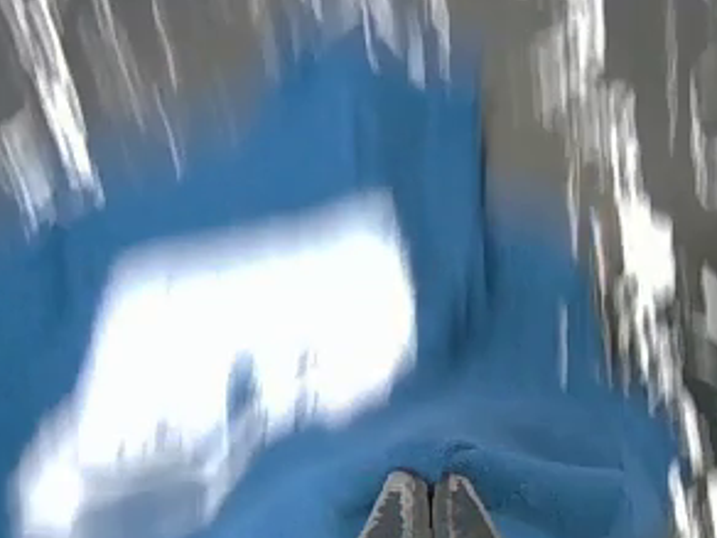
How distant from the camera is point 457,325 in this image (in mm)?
521

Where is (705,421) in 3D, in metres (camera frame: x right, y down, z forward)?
(0.179, 0.078, 0.477)

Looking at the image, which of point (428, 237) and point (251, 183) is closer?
point (428, 237)

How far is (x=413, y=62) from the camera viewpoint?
60.8 centimetres

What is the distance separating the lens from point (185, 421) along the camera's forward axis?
53.8cm

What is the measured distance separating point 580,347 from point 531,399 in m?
0.041

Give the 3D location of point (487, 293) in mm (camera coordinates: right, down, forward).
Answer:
(71, 14, 528)

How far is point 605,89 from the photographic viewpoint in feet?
1.868

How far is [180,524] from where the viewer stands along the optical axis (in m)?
0.510

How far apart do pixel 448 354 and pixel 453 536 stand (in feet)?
1.330

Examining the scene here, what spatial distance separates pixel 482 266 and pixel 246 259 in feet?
0.457

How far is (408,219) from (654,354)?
15.8 cm

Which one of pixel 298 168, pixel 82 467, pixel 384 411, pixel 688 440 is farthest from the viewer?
pixel 298 168

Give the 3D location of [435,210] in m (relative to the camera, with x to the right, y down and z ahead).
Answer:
(0.045, -0.033, 0.554)

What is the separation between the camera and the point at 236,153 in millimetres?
606

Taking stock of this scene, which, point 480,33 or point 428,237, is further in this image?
point 480,33

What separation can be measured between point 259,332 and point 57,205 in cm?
17.1

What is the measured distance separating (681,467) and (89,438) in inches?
12.79

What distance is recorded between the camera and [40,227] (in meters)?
0.625

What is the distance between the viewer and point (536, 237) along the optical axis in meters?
0.541

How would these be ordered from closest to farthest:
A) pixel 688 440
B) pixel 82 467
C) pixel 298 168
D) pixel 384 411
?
pixel 688 440
pixel 384 411
pixel 82 467
pixel 298 168

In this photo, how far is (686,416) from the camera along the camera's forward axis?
481mm

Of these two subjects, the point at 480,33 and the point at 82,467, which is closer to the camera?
the point at 82,467
